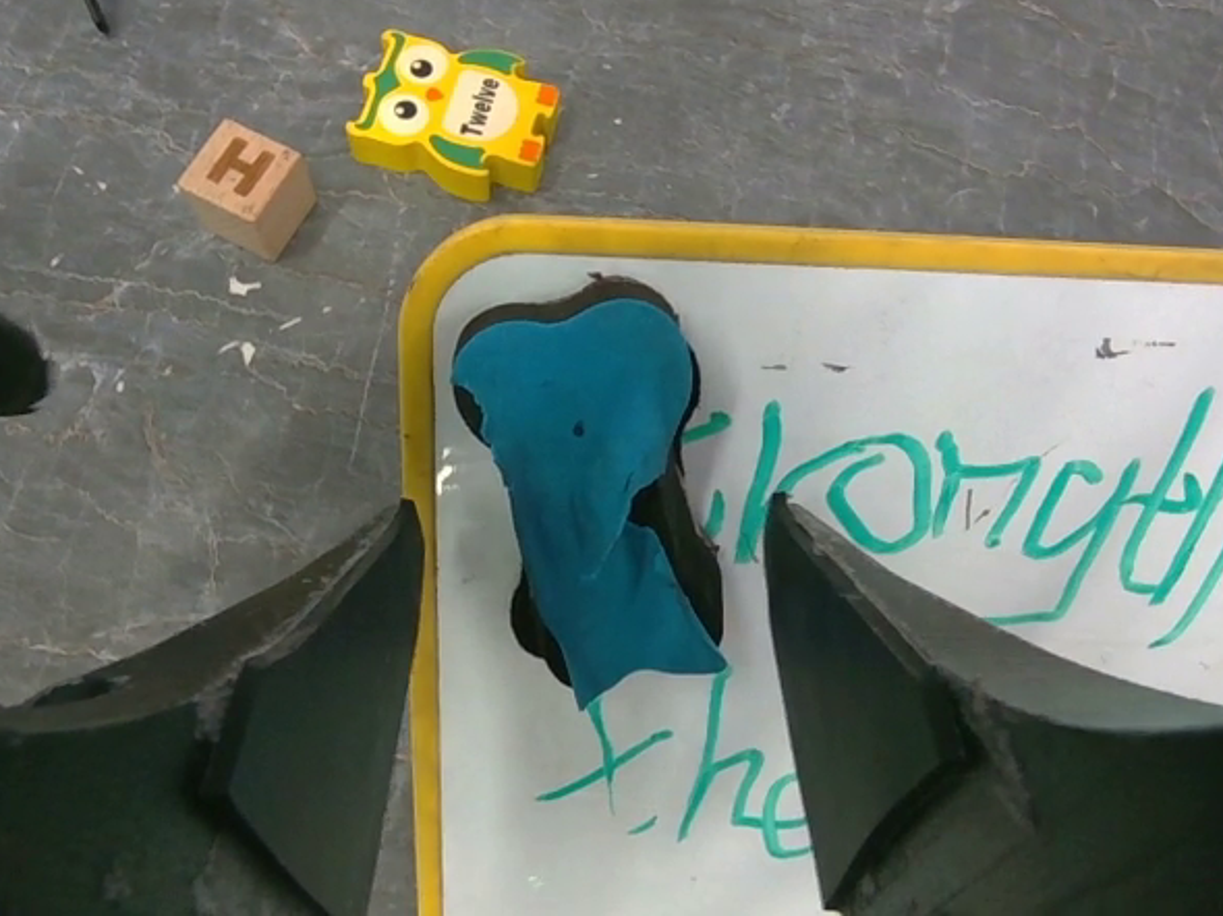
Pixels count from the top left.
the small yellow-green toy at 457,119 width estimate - 0.070 m
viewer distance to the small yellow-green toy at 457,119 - 0.321 m
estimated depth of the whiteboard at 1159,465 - 0.181 m
